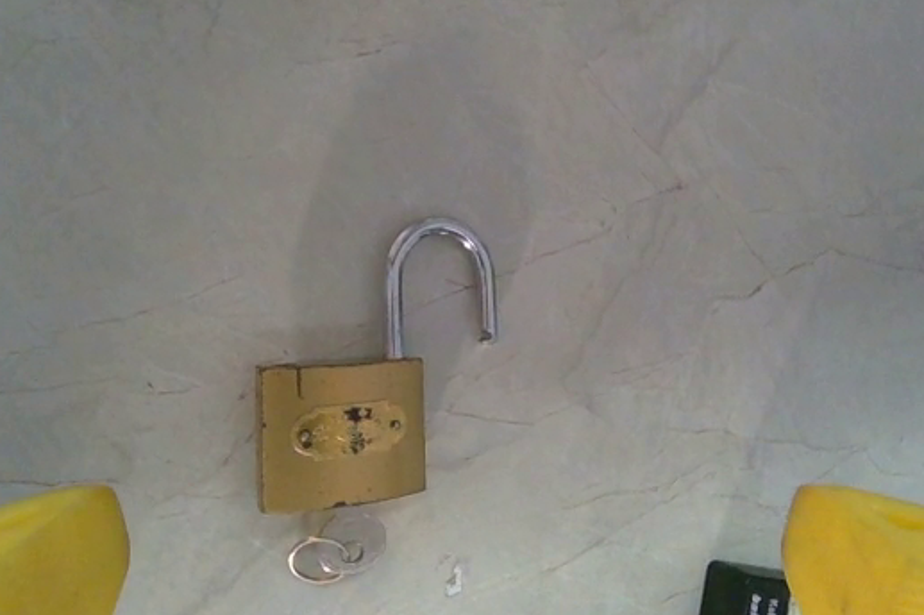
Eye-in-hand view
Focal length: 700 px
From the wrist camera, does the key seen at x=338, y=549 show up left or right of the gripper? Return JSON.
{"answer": "left"}

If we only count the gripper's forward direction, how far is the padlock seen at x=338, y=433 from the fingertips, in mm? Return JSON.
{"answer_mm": 83}

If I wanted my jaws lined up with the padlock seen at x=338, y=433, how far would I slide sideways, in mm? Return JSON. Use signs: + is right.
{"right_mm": -31}

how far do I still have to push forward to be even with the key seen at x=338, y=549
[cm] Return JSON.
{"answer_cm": 8}

